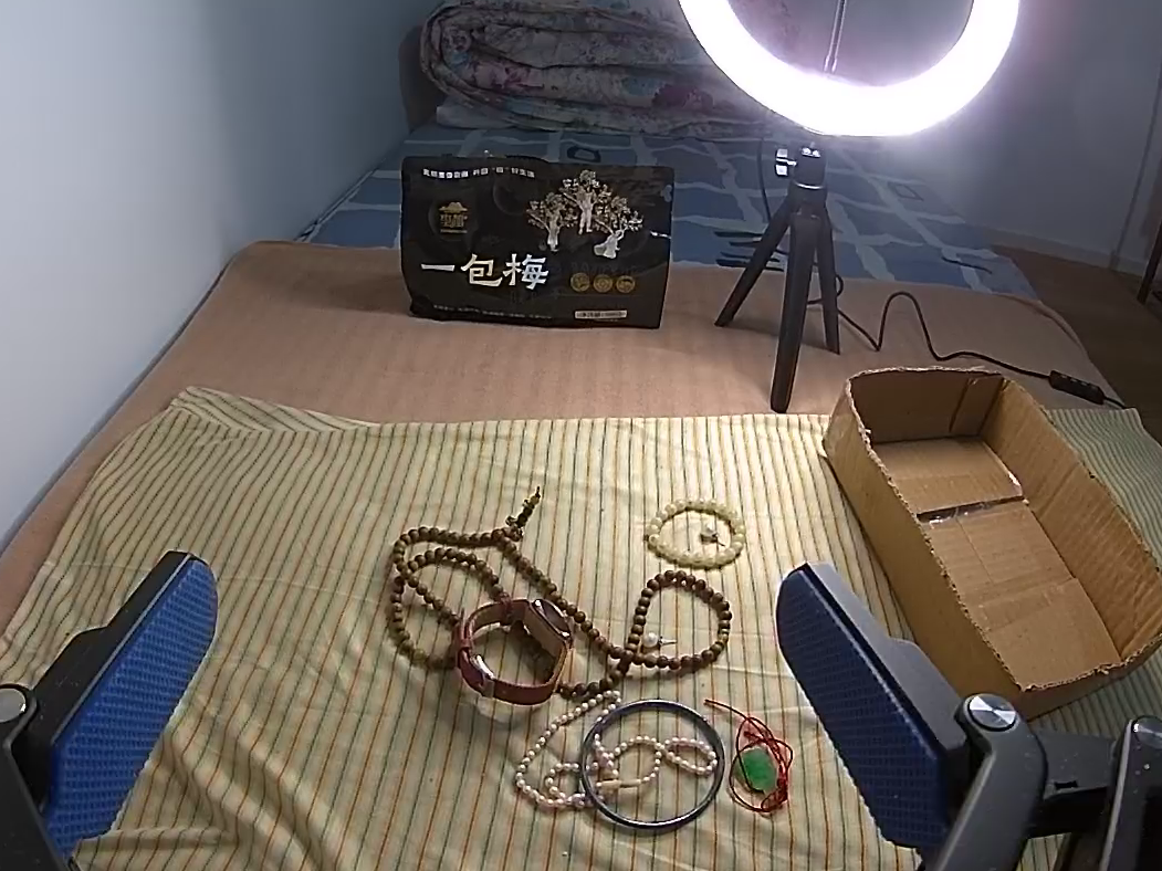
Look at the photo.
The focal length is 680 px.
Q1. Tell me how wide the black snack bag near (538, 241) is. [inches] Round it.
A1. 6in.

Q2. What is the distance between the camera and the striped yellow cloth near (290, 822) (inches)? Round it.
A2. 10in.

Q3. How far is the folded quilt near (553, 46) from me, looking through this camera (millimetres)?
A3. 1131mm.

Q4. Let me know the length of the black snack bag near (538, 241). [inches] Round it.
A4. 9in.

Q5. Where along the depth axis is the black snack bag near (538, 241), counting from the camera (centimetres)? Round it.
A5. 58cm.

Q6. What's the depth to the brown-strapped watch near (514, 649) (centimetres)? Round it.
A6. 34cm.

